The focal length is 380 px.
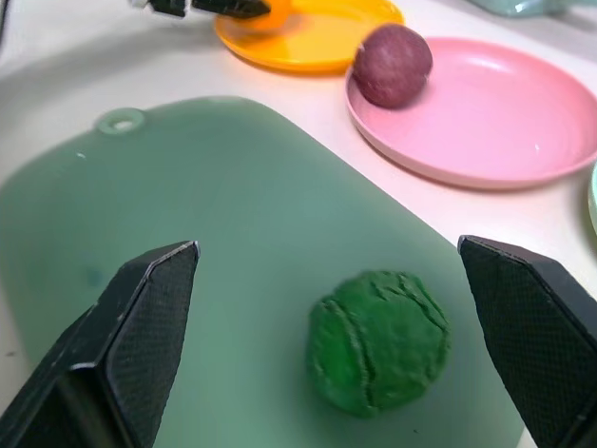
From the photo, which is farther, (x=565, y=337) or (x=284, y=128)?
(x=284, y=128)

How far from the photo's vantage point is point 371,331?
0.456 feet

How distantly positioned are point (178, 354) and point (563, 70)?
0.366 metres

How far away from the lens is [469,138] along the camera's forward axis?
28.3 cm

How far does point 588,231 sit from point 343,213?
15.1 centimetres

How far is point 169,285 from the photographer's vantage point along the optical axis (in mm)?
80

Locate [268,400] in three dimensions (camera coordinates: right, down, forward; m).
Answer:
(-0.013, 0.076, 0.161)

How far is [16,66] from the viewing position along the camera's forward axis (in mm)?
361

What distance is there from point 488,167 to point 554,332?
221 millimetres

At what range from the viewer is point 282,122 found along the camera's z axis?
298mm

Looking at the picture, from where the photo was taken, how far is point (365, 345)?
13.7cm

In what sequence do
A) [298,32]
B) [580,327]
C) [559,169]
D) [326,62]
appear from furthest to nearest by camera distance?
1. [298,32]
2. [326,62]
3. [559,169]
4. [580,327]

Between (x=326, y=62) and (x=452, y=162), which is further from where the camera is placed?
(x=326, y=62)

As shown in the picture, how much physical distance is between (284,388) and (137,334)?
11.6 centimetres

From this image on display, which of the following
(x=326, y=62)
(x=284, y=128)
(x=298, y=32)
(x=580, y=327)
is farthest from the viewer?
(x=298, y=32)

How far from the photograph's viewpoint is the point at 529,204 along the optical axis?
0.805 ft

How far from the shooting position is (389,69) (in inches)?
11.26

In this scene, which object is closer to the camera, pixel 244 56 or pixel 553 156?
pixel 553 156

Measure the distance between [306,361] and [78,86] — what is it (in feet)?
1.061

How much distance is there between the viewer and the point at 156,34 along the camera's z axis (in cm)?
40.7

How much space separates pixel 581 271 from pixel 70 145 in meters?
0.347

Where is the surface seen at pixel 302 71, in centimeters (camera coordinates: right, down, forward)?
(0.4, -14.2, 35.0)

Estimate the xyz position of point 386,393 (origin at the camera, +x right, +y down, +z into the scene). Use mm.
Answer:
(33, 63, 139)
